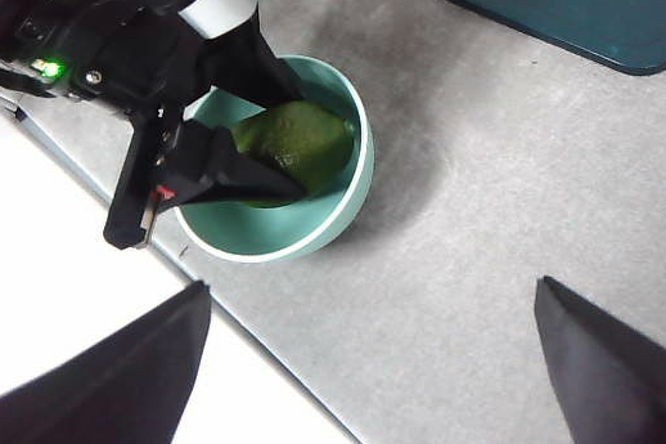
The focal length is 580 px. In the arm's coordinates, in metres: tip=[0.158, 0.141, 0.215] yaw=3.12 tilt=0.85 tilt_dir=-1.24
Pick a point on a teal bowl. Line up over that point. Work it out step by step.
Teal bowl: pixel (235, 231)
Going straight down, the gripper lands at: (513, 366)
Offset right in the image ≈ -0.143 m
Offset up in the image ≈ 0.071 m
Image right, in the arm's axes = (cos(yaw), sin(yaw)) = (cos(3.12), sin(3.12)) = (-1.000, 0.022)
Image up, in the arm's axes = (-sin(yaw), cos(yaw)) = (-0.022, -1.000)
Move = offset right × image right + offset up × image up = -0.143 × (-1.000, 0.022) + 0.071 × (-0.022, -1.000) = (0.141, -0.074) m
New position = tip + move = (0.158, 0.141) + (0.141, -0.074) = (0.299, 0.067) m
Distance to move = √(0.141² + (-0.074)²) = 0.159 m
Lined up to begin with (within 0.02 m)? 0.159 ≥ 0.02, so no
